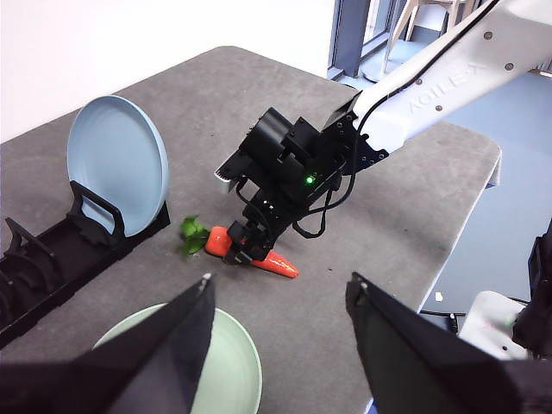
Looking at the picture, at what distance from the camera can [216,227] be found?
573mm

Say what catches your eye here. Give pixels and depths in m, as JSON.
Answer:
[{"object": "plate", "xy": [234, 363], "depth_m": 0.462}, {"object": "carrot", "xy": [279, 265], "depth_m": 0.548}]

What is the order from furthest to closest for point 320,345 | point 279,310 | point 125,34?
point 125,34 → point 279,310 → point 320,345

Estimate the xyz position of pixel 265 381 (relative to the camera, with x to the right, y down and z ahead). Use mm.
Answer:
(-20, 201, 453)

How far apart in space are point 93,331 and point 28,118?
526mm

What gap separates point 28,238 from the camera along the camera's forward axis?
498mm

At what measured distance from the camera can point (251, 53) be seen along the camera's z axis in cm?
109.6

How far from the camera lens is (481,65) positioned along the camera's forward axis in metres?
0.338

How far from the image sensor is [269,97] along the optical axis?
92.2 centimetres

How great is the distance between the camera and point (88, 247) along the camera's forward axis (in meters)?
0.570

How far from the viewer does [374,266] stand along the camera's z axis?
22.73 inches

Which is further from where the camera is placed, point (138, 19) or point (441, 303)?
point (441, 303)

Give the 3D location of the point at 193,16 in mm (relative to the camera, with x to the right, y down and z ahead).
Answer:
(-229, -492, 1015)

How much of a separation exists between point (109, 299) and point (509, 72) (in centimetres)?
51.7

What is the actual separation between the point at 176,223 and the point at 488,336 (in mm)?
468

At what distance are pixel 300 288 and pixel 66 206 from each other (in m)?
0.410

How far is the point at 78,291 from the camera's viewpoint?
1.728 ft

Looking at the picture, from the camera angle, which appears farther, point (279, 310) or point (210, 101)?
point (210, 101)
